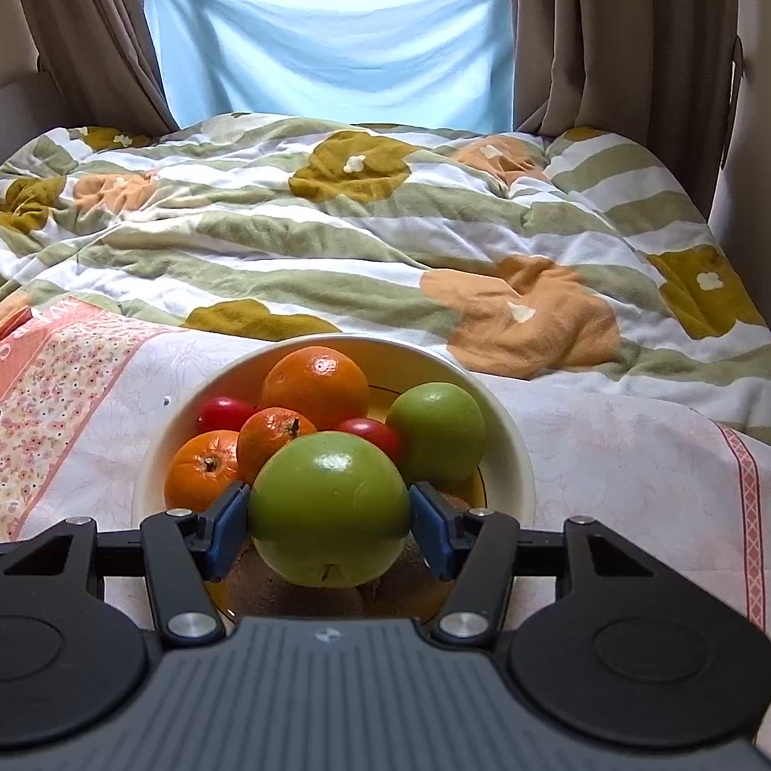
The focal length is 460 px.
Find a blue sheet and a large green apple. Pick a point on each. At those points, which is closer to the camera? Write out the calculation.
Blue sheet: pixel (420, 62), depth ≈ 110.0 cm
Large green apple: pixel (327, 502), depth ≈ 12.1 cm
Compare the depths: 12.1 < 110.0
Answer: large green apple
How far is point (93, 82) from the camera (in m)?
1.18
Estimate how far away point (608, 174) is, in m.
0.75
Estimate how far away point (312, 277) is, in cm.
66.0
